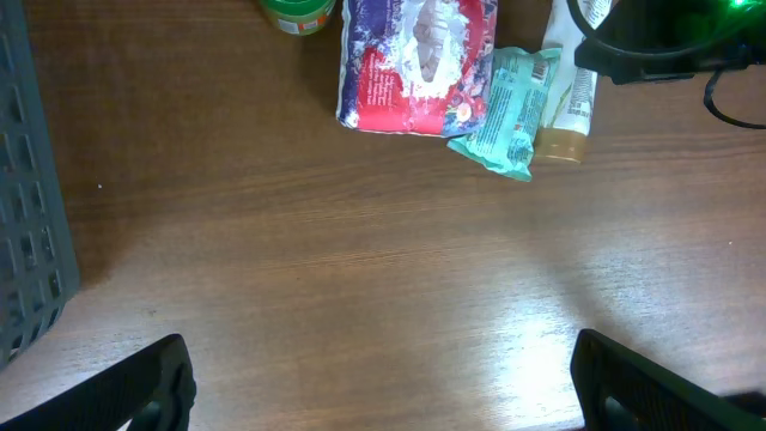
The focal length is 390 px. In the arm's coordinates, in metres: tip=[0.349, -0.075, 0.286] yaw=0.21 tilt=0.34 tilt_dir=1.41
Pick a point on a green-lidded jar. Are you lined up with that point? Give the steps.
Green-lidded jar: pixel (299, 17)
Where the gripper would land: (345, 208)
Gap right in the picture ~ -0.037 m
Gap up in the picture ~ 0.155 m
Picture right, in the arm's axes = (cos(yaw), sin(yaw)) = (cos(0.21), sin(0.21)) = (0.978, 0.208)
Picture up, in the arm's axes = (-sin(yaw), cos(yaw)) = (-0.208, 0.978)
Move = gap right * picture right + gap up * picture up = -0.037 * (0.978, 0.208) + 0.155 * (-0.208, 0.978) = (-0.068, 0.144) m
New position = tip + move = (0.349, -0.075) + (-0.068, 0.144) = (0.281, 0.069) m
Length of the move = sqrt((-0.068)**2 + 0.144**2) = 0.159 m
Lined up (within 0.02 m)? 0.159 >= 0.02, so no
